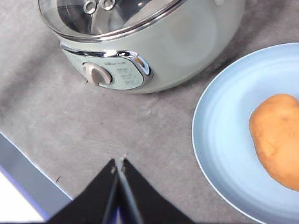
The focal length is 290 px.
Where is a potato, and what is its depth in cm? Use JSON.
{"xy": [288, 140], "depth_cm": 25.6}
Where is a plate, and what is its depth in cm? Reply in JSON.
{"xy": [223, 143], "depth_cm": 33.0}
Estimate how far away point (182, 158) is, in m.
0.349
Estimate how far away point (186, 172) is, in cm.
34.0
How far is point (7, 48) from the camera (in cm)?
61.4
